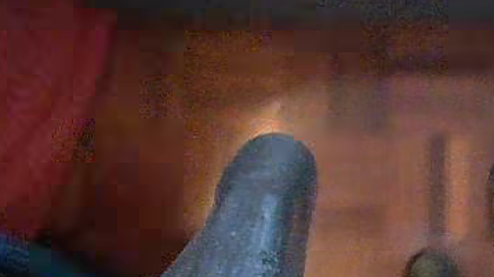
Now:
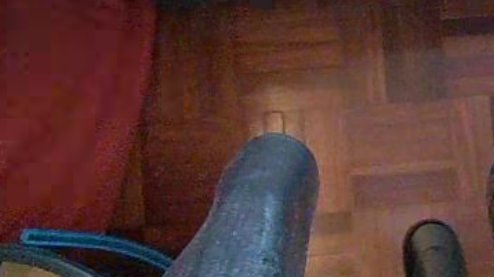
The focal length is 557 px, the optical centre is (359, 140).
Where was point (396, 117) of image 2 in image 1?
[334, 149]
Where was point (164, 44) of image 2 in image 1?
[122, 57]
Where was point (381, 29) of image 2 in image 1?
[328, 61]
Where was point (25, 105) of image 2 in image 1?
out of view
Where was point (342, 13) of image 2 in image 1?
[293, 41]
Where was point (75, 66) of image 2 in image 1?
[11, 75]
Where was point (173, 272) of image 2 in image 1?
on the gripper
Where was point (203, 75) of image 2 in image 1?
[154, 89]
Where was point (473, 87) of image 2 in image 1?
[413, 126]
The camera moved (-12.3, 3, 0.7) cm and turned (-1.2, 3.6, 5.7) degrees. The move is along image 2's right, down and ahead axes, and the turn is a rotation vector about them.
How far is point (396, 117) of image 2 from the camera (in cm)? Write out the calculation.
In image 1: (334, 149)
Lens distortion: small
Without the rotation = (334, 149) rotated by (1.2, -3.6, -5.7) degrees = (299, 142)
Parallax in x = 299 - 396 = -97 px
Pixels from centre = 299 - 359 = -60 px
Depth = (focal length × move right - pixels from centre × move ahead) / parallax = (557 × (-12.3) - (-60) × 0.7) / (-97) = (-6851.1 - (-42)) / (-97) = -6809.1 / (-97) = 70.2 cm
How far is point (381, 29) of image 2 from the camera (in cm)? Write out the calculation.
In image 1: (328, 61)
Lens distortion: small
Without the rotation = (328, 61) rotated by (1.2, -3.6, -5.7) degrees = (284, 54)
Parallax in x = 284 - 381 = -97 px
Pixels from centre = 284 - 359 = -75 px
Depth = (focal length × move right - pixels from centre × move ahead) / parallax = (557 × (-12.3) - (-75) × 0.7) / (-97) = (-6851.1 - (-52.5)) / (-97) = -6798.6 / (-97) = 70.1 cm
